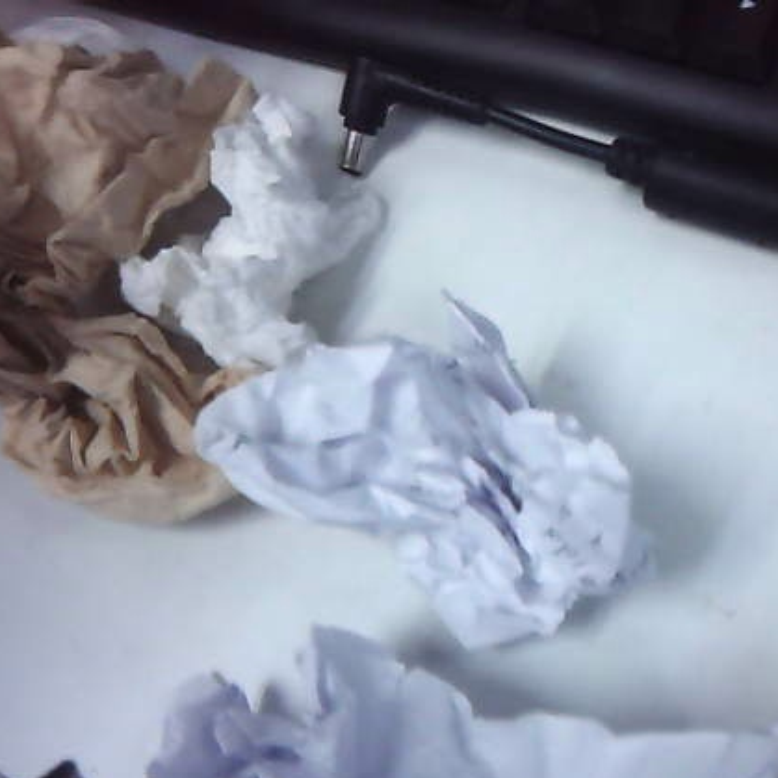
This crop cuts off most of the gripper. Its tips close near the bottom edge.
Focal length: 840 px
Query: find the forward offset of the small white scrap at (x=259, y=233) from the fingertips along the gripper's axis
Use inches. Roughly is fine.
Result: 5
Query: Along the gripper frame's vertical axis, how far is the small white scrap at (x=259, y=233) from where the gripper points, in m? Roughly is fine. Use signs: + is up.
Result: 0.02
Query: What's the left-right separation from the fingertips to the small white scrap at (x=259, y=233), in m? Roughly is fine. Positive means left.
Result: 0.05
